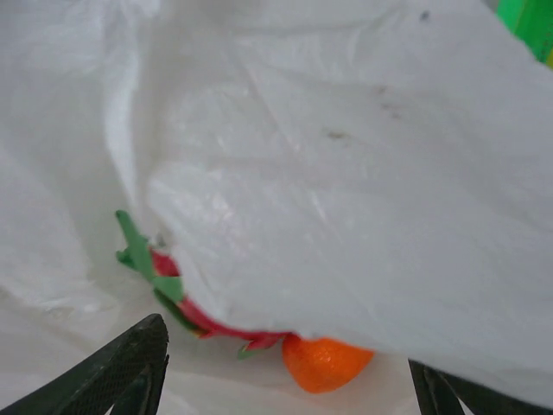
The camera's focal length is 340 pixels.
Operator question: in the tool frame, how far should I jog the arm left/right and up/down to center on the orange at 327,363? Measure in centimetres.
2.8 centimetres right and 11.4 centimetres down
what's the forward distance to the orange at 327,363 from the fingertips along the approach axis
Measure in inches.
around 3.2 inches
